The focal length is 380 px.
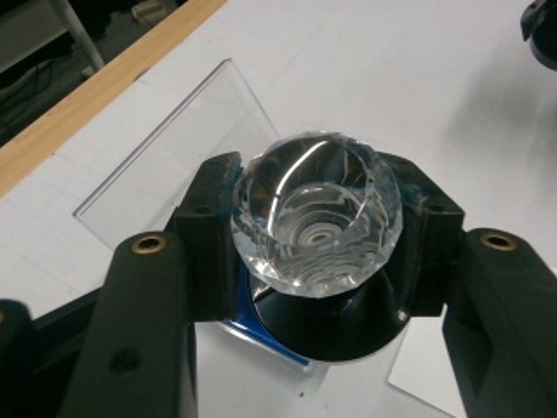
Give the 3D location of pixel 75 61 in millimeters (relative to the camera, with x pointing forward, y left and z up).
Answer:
(1811, 974, 707)

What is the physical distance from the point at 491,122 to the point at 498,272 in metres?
0.279

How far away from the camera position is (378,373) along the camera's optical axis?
0.203 metres

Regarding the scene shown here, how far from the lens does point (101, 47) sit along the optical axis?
6.021ft

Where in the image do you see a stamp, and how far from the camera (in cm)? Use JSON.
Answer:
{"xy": [315, 213], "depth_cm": 9.8}

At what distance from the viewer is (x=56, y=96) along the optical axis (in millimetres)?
1654

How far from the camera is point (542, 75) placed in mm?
325

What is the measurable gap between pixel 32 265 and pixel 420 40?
406 mm

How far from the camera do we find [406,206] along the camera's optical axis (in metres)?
0.089

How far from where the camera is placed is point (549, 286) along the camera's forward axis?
64 millimetres

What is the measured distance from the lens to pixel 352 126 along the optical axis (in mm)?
321

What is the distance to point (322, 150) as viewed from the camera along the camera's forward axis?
0.101m

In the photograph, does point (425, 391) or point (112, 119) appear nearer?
point (425, 391)

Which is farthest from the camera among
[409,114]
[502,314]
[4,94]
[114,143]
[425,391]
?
[4,94]

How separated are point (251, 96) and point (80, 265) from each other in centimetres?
17.5

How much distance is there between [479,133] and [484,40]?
136 millimetres

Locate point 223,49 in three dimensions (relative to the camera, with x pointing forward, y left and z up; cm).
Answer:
(42.6, 6.2, 18.0)

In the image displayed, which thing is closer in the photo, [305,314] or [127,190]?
[305,314]
